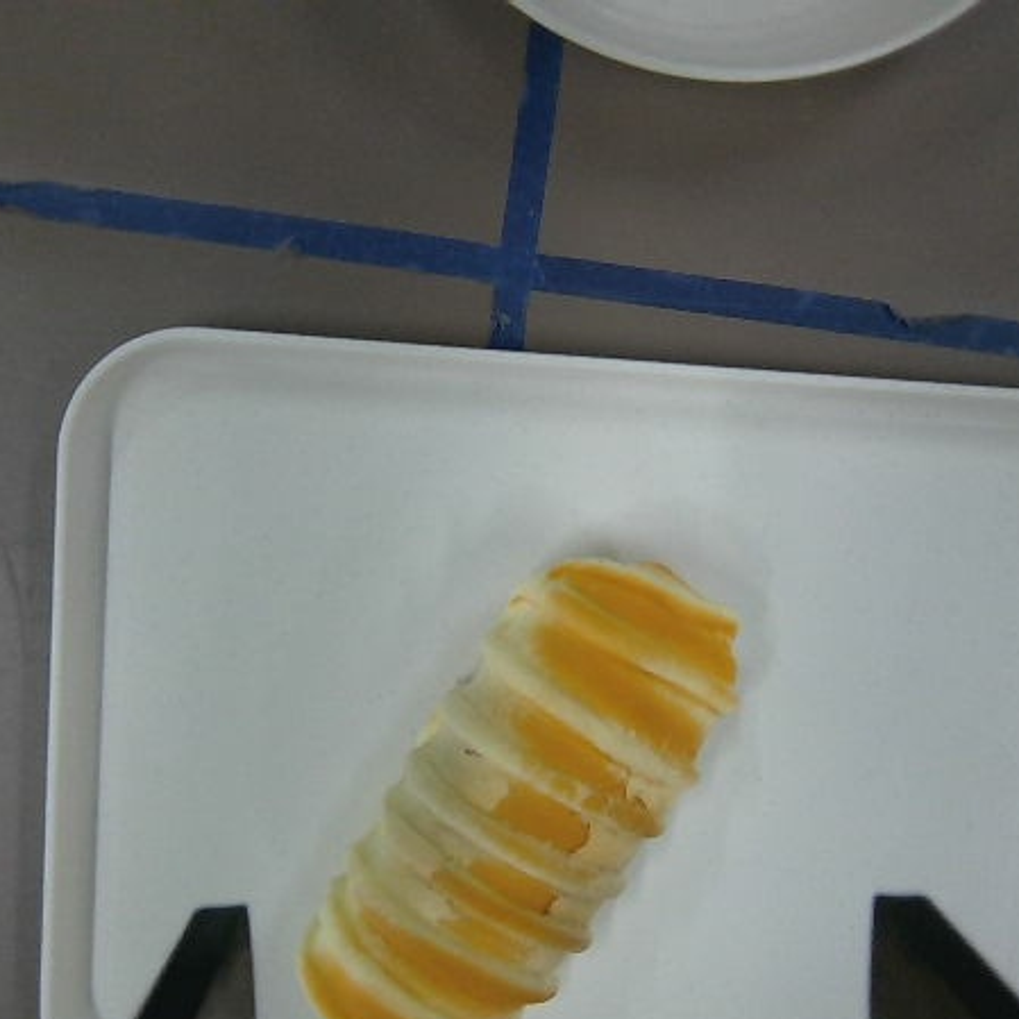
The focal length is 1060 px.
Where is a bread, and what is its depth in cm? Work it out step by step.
Pixel: (554, 759)
Opposite edges: (415, 749), (623, 883)
Size in pixels = sqrt((623 - 415)**2 + (883 - 749)**2) = 247 px
True size ~ 6.4 cm
Distance = focal length * true size / size in pixels = 1060 * 6.4 / 247 = 27.5 cm
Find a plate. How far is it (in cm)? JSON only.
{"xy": [302, 520], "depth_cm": 29.1}
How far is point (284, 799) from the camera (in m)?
0.299
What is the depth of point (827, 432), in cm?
29.5
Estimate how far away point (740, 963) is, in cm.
31.0
